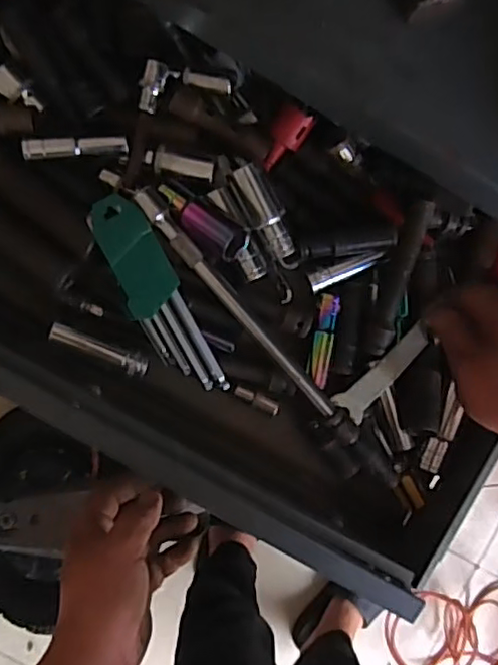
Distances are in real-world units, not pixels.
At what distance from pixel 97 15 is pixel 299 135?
0.603 feet

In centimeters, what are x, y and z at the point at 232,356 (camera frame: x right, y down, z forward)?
(-1.4, 2.0, 50.7)

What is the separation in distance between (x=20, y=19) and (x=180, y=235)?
0.20 metres

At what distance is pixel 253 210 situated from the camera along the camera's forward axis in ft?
1.61

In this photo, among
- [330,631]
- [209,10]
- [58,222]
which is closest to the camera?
[209,10]

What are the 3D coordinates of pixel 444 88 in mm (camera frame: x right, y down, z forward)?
(128, -160, 410)

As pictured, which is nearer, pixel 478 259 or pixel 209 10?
pixel 209 10

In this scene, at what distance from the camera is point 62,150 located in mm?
462

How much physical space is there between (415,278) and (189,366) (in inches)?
7.92

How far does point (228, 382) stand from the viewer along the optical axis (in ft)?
1.64

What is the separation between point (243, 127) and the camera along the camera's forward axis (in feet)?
1.63

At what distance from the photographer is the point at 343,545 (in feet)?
1.56

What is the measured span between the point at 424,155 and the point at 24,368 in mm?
317

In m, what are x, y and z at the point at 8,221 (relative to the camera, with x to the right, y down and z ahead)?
(-0.191, -0.088, 0.478)

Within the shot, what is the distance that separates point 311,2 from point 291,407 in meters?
0.30

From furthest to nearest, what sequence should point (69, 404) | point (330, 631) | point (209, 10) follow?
point (330, 631) > point (69, 404) > point (209, 10)

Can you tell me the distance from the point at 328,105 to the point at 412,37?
0.213 ft

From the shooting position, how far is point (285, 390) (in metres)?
0.51

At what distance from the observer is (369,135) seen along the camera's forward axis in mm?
421

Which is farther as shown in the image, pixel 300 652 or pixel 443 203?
pixel 300 652

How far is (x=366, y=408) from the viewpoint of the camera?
0.51m

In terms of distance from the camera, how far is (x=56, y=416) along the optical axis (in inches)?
17.33

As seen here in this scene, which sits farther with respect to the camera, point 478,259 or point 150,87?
point 478,259
